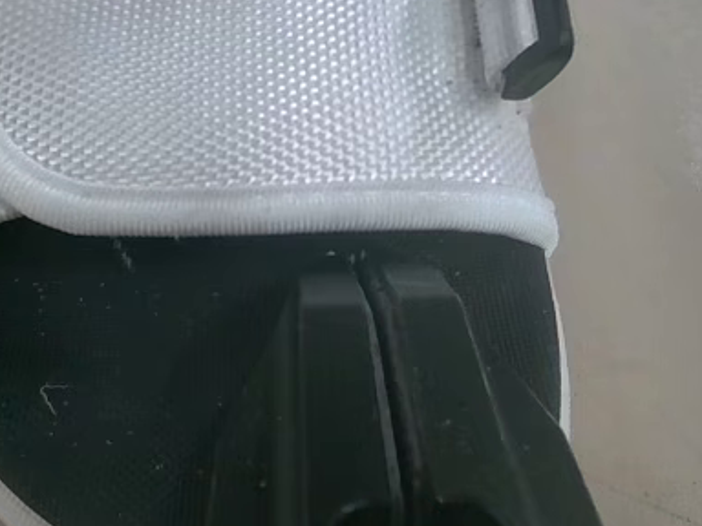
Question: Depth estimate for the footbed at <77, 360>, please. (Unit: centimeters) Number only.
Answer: 9.2

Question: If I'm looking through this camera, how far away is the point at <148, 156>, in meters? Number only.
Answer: 0.093

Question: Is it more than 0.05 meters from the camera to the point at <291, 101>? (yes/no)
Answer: Yes

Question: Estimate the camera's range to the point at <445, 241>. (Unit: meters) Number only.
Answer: 0.101

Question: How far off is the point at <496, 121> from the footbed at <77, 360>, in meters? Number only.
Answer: 0.066

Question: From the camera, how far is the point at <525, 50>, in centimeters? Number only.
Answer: 10.0

